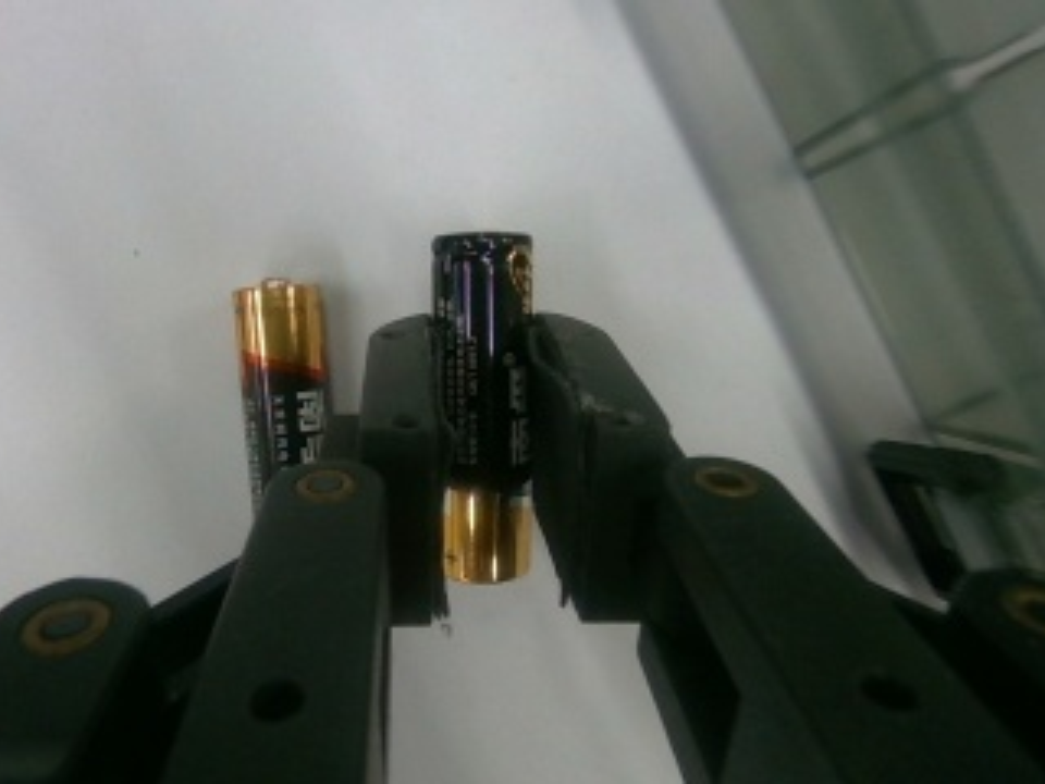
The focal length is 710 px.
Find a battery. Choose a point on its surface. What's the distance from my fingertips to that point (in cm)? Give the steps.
Where the fingertips would meet: at (486, 433), depth ≈ 11.2 cm
Battery: at (279, 315), depth ≈ 11.3 cm
Forward = object depth - fingertip depth = 11.3 - 11.2 = 0.1 cm
Right of the fingertips ≈ -3.3 cm
Down from the fingertips ≈ -1.9 cm
Straight-line distance = √(forward² + right² + down²) = √(0.1² + (-3.3)² + (-1.9)²) = 3.8 cm
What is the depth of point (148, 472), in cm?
12.9
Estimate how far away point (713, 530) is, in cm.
6.4
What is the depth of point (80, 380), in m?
0.129
